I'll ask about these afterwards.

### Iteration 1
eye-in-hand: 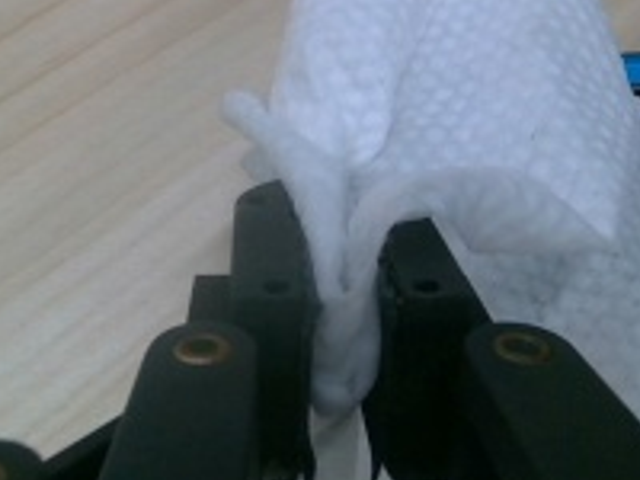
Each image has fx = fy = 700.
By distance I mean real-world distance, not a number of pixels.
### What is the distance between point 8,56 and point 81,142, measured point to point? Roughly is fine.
Best guess: 29 millimetres.

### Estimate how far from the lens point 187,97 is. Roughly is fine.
I'd estimate 160 millimetres.

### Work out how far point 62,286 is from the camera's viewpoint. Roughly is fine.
Roughly 144 millimetres from the viewpoint.


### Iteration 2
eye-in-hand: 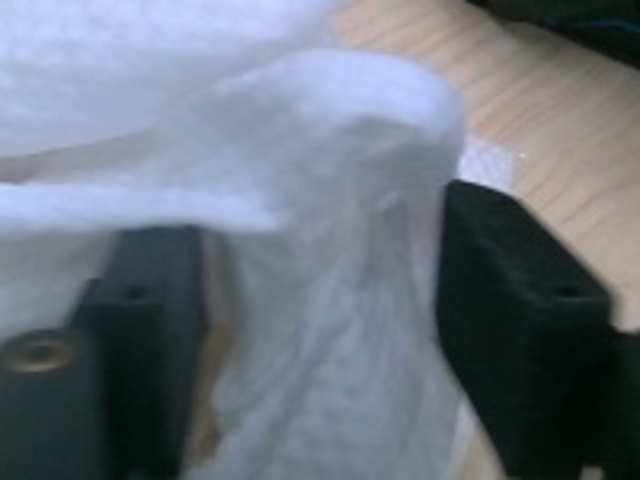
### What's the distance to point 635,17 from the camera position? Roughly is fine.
About 181 millimetres from the camera.

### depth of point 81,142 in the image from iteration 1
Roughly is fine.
It's about 153 millimetres away.

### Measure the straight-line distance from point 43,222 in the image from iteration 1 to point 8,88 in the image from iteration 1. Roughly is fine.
About 34 millimetres.

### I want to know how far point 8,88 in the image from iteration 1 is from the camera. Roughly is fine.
The depth is 153 millimetres.

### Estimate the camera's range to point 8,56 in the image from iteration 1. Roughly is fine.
Around 155 millimetres.

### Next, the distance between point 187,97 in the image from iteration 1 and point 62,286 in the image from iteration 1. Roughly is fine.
approx 52 millimetres

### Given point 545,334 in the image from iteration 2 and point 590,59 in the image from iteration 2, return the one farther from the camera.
The more distant is point 590,59 in the image from iteration 2.

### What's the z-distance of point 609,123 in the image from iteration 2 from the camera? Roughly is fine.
About 181 millimetres from the camera.

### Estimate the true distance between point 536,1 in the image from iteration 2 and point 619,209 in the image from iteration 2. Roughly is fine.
About 53 millimetres apart.

